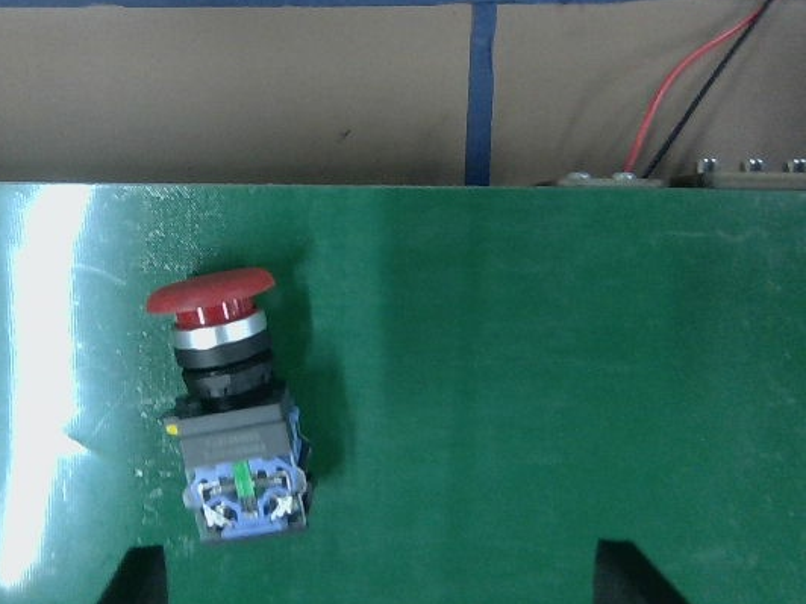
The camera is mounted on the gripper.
With respect to the fingers, the red-capped button seen at column 218, row 298 is located on the left.
Only counting the approach direction, the red-capped button seen at column 218, row 298 is forward of the fingertip plane by six centimetres.
In my own camera frame, to point at the red-capped button seen at column 218, row 298 I have to go up.
